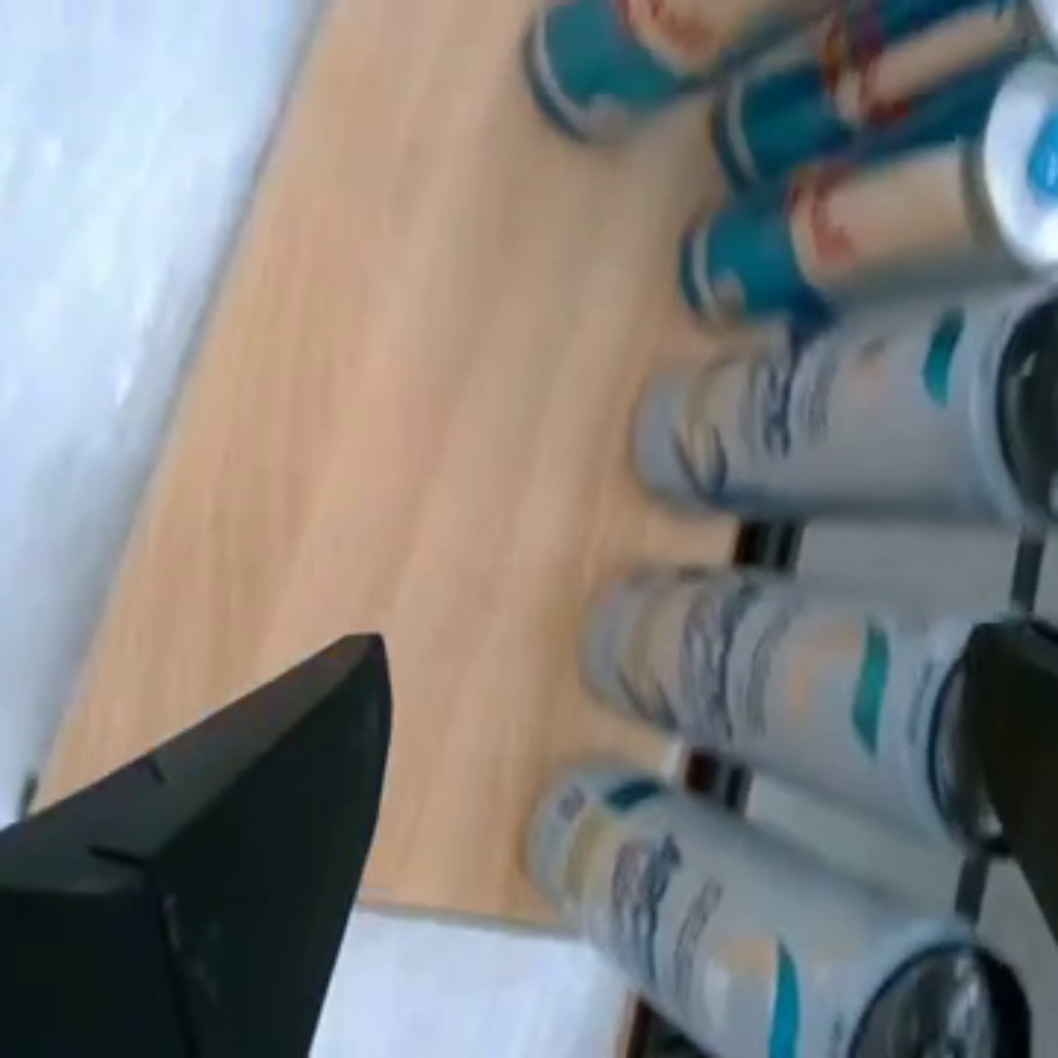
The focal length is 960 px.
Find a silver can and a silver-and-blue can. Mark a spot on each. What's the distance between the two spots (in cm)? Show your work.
Silver can: at (962, 412), depth ≈ 21.1 cm
Silver-and-blue can: at (621, 57), depth ≈ 27.5 cm
Offset across the image ≈ 13.3 cm
Depth offset = 27.5 - 21.1 = 6.4 cm
Straight-line distance = sqrt(offset across the image^2 + depth offset^2) = sqrt(13.3^2 + 6.4^2) = 14.8 cm
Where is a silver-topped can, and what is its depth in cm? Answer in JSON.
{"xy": [953, 210], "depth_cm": 24.1}
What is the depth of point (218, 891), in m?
0.064
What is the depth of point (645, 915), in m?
0.260
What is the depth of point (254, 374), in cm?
28.2
